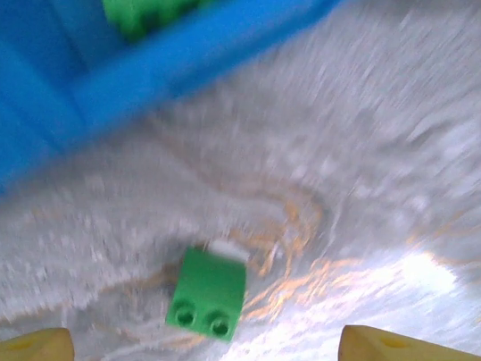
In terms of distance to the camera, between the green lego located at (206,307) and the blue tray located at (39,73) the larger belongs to the green lego.
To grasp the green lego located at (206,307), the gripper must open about 30 mm.
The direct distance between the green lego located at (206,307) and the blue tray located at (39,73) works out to 110 mm.
